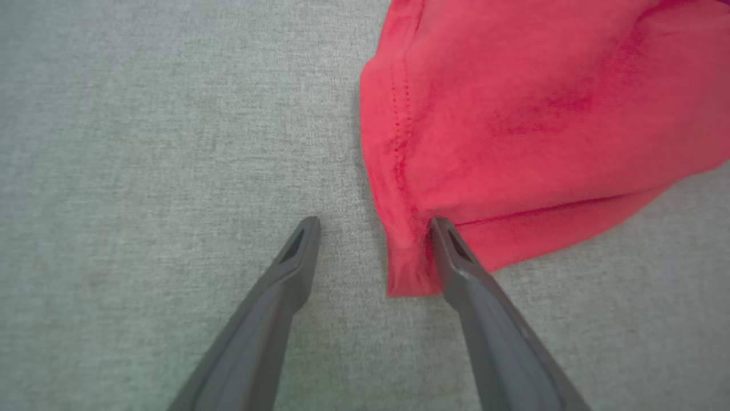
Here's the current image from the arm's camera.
[INFO] depth of the spot at column 495, row 217: 10.9 centimeters
[INFO] camera-nearest of the spot at column 132, row 127 and the spot at column 300, row 271: the spot at column 300, row 271
[INFO] spatial distance the spot at column 495, row 217 to the spot at column 132, row 127: 14.6 centimeters
[INFO] the spot at column 300, row 271 to the spot at column 405, row 181 dist: 5.2 centimeters
